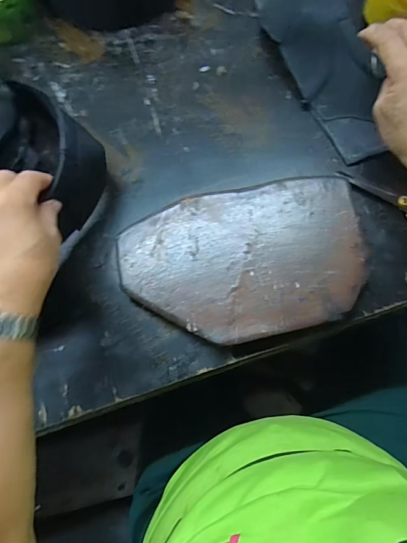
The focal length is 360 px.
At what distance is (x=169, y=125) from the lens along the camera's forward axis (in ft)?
1.585

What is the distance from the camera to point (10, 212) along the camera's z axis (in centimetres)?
29.8

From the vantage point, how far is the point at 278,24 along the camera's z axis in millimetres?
501

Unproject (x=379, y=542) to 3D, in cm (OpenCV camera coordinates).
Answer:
(10.9, 16.8, 20.2)

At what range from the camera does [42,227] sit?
0.318m

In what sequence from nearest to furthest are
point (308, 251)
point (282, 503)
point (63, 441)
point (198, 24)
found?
point (282, 503) → point (308, 251) → point (198, 24) → point (63, 441)

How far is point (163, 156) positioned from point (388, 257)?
298mm

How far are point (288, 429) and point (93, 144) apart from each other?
14.74 inches

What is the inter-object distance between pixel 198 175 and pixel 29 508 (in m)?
0.381

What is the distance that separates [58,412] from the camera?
15.14 inches

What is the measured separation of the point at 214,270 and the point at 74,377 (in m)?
0.191

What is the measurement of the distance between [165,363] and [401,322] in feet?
1.464

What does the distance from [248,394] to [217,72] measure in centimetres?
85.8

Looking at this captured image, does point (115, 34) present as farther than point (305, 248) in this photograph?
Yes

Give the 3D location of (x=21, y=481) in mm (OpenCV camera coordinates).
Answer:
(-139, 163, 277)

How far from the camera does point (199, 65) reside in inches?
19.96

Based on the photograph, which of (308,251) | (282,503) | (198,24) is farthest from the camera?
(198,24)

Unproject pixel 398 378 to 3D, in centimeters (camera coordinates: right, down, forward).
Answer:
(36.6, 20.2, 63.2)

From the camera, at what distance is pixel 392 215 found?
411 mm

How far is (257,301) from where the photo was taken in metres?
0.377

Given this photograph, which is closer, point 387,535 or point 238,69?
point 387,535

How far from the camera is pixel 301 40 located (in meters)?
0.436
